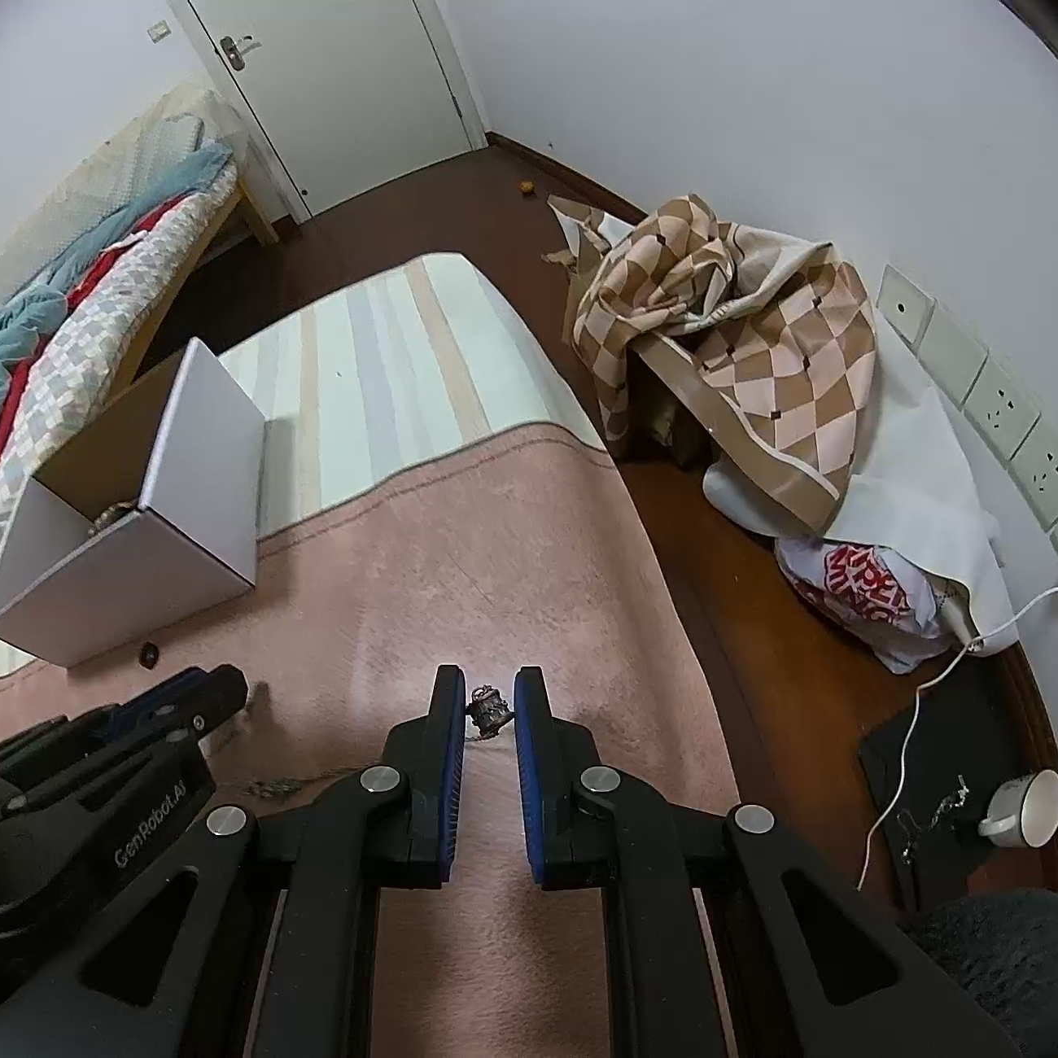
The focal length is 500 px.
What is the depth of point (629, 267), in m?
0.501
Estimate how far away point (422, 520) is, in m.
0.203
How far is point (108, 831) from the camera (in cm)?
6.5
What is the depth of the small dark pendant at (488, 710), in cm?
13.7
